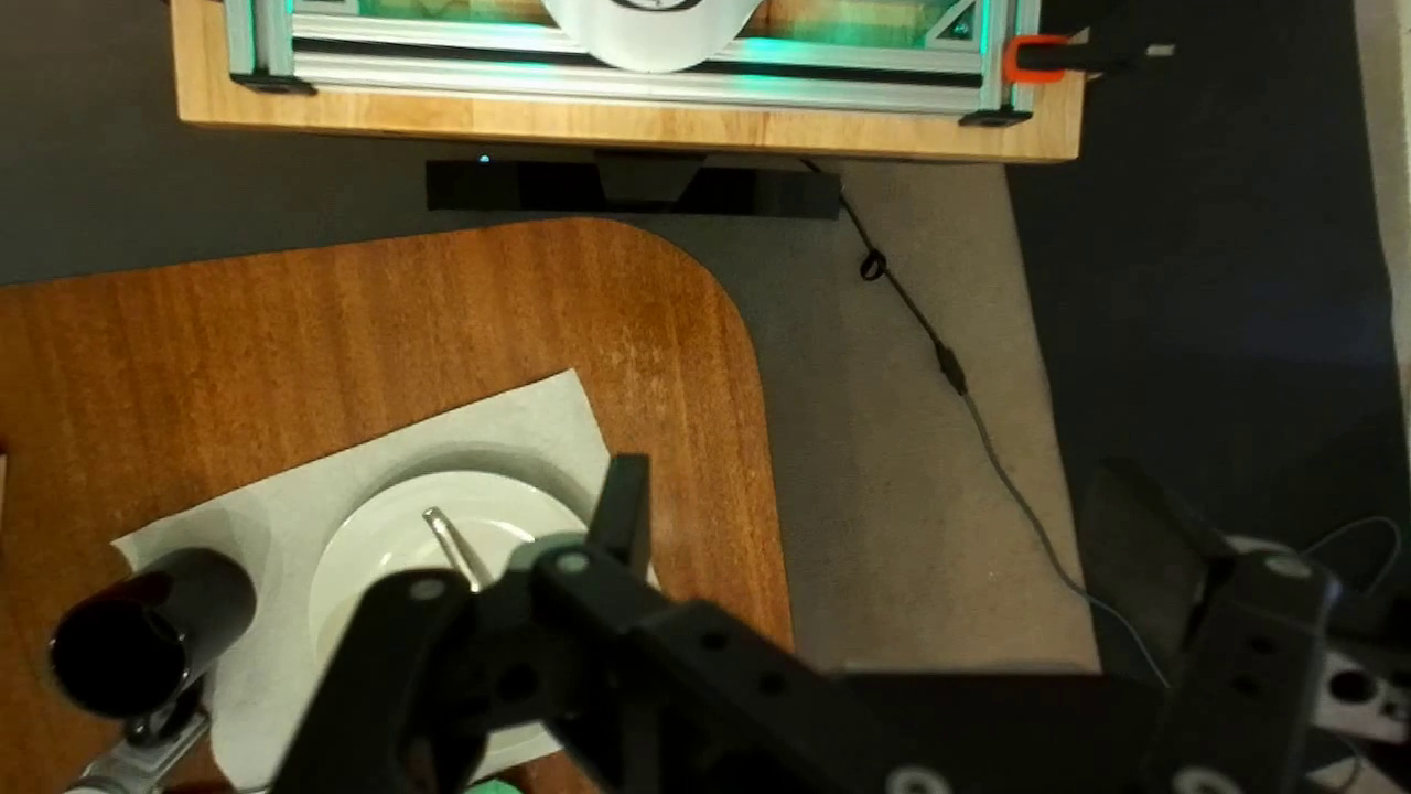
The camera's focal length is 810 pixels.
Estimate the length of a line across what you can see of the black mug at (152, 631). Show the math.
True size ≈ 8.0 cm
Endpoints: (96, 594), (207, 668)
Apparent size = √((207 - 96)² + (668 - 594)²) = 133 px
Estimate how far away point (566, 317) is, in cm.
60.0
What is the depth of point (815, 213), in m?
1.366
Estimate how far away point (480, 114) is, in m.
0.542
